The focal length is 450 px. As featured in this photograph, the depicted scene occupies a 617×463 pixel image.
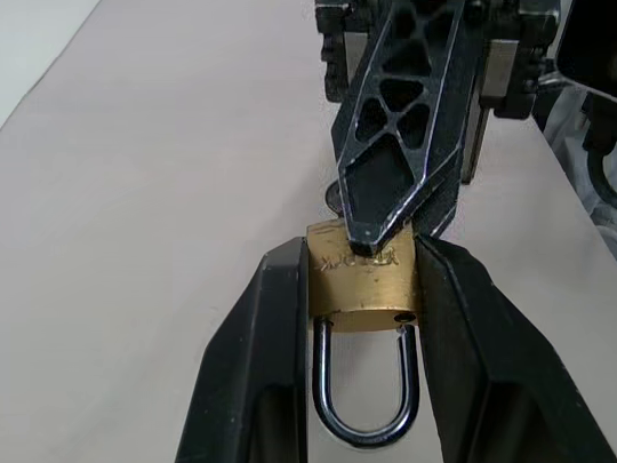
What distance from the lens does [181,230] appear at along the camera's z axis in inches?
9.79

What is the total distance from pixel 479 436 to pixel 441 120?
0.197 feet

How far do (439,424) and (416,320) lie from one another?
2.0 cm

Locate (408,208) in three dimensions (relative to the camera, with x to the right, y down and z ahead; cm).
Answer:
(2.1, -0.5, 9.2)

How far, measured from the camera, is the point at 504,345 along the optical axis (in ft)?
0.21

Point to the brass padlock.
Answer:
(361, 279)

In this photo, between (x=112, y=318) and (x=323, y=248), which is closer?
(x=323, y=248)

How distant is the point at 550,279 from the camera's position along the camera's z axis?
0.21 meters

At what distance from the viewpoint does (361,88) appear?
99mm

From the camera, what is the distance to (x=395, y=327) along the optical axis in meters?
0.09

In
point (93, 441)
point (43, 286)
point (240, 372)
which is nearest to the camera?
point (240, 372)

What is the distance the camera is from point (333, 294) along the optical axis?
0.281 feet

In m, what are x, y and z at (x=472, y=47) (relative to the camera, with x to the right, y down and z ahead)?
(0.038, -0.043, 0.102)

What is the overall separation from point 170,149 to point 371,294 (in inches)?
9.67

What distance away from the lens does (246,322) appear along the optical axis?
0.07 m

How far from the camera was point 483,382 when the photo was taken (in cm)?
6.0

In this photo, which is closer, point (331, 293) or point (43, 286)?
point (331, 293)

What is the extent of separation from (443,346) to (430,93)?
0.05m
